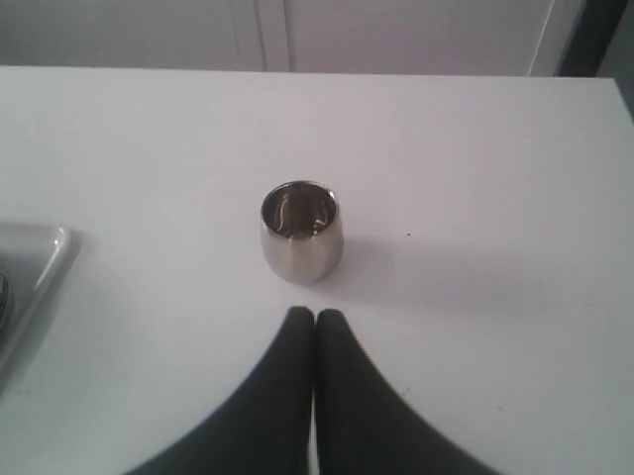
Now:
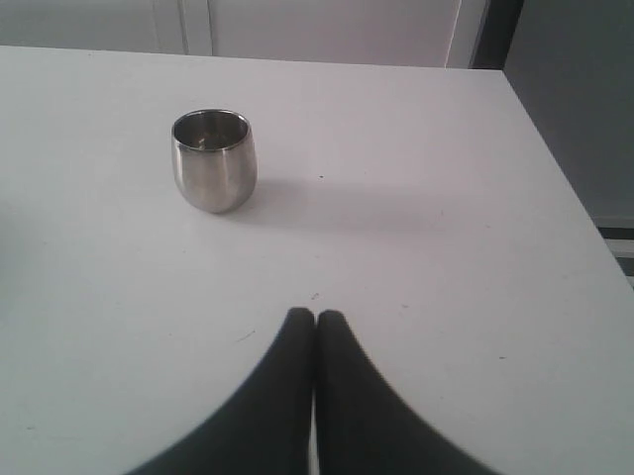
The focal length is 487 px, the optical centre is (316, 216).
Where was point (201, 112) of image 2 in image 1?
[288, 184]
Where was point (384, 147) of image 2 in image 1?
[475, 193]
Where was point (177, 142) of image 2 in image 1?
[266, 227]
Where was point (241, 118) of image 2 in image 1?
[330, 194]
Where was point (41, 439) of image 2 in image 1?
out of view
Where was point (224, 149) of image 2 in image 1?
[313, 238]
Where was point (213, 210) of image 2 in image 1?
[299, 283]
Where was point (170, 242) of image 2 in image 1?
[261, 319]
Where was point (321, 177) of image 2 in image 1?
[407, 235]
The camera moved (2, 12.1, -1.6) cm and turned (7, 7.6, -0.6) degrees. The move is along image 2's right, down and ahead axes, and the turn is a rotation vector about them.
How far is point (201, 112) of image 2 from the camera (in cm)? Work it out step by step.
In image 1: (288, 184)
Lens distortion: small
With the camera's turn undone = (288, 184) rotated by (-7, -7.6, 0.6) degrees = (222, 243)
Shift in y = 243 - 112 = 131 px
Pixels from centre = 243 - 216 = 27 px
Depth = (focal length * move down - pixels from centre * move ahead) / shift = (487 * 12.1 - 27 * (-1.6)) / 131 = (5892.7 - (-43.2)) / 131 = 5935.9 / 131 = 45.3 cm
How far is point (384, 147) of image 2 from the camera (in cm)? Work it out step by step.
In image 1: (475, 193)
Lens distortion: small
With the camera's turn undone = (475, 193) rotated by (-7, -7.6, 0.6) degrees = (406, 254)
Shift in y = 254 - 147 = 107 px
Pixels from centre = 254 - 216 = 38 px
Depth = (focal length * move down - pixels from centre * move ahead) / shift = (487 * 12.1 - 38 * (-1.6)) / 107 = (5892.7 - (-60.8)) / 107 = 5953.5 / 107 = 55.6 cm
